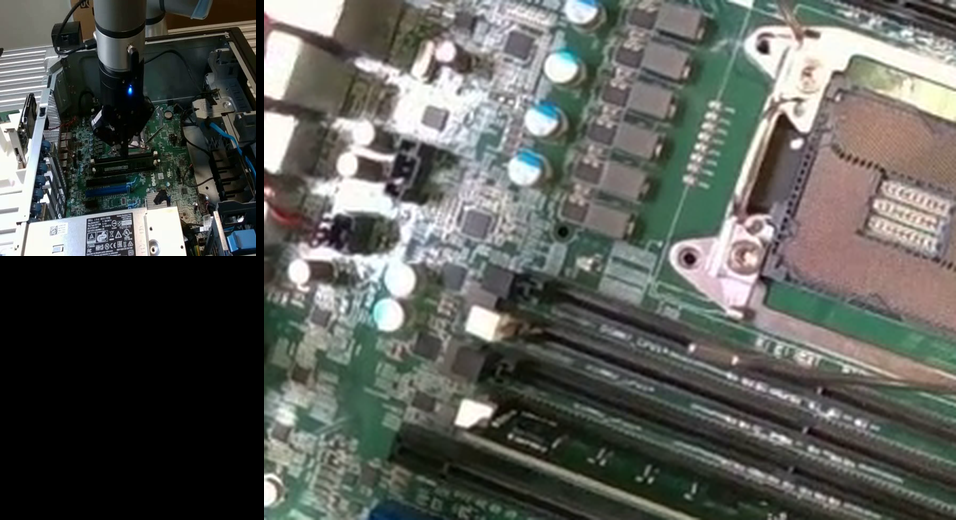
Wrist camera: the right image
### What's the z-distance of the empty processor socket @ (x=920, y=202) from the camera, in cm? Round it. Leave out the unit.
20

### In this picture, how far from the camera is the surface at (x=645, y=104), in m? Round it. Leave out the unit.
0.20

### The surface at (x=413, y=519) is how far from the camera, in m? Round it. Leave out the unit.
0.21

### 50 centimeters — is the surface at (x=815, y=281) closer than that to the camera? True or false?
True.

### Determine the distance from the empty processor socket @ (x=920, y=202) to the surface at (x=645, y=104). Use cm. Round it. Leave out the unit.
7

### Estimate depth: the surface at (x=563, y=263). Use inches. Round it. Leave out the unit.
8

